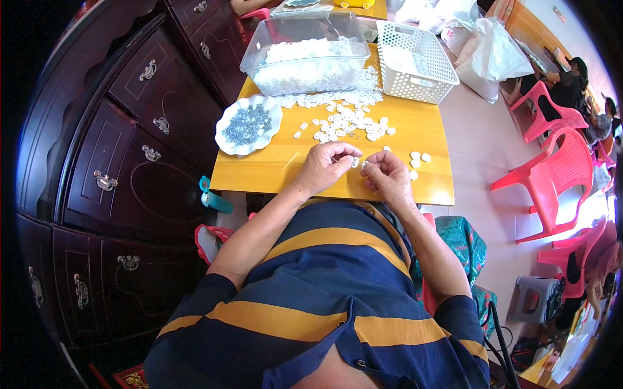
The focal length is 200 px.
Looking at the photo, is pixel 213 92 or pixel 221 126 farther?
pixel 213 92

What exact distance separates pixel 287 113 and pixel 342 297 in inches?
17.56

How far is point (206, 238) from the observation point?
0.752 meters

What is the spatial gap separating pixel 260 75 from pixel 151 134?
0.420 metres

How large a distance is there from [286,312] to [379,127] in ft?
1.416

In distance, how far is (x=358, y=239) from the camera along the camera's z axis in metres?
0.319

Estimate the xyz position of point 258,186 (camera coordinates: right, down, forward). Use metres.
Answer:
(-0.150, -0.020, 0.434)

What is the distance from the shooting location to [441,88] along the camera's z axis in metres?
0.402

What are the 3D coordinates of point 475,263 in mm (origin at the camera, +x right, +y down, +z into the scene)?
(554, 251, 555)

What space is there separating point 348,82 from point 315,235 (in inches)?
15.00

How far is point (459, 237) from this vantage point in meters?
0.598

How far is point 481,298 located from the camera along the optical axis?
504 mm

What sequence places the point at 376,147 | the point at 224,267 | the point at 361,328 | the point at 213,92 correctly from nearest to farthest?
the point at 361,328
the point at 224,267
the point at 376,147
the point at 213,92

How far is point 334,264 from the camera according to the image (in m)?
0.275

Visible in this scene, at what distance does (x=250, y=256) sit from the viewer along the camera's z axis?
0.335 metres

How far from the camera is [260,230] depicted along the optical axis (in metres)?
0.339

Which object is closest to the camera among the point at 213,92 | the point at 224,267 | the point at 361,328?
the point at 361,328

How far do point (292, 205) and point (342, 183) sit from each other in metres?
0.134

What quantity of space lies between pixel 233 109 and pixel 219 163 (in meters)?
0.158

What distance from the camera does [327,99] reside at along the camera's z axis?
0.484 metres

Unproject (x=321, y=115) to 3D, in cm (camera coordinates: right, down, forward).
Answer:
(-0.9, -20.2, 47.4)

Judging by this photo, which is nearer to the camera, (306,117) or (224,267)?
(224,267)
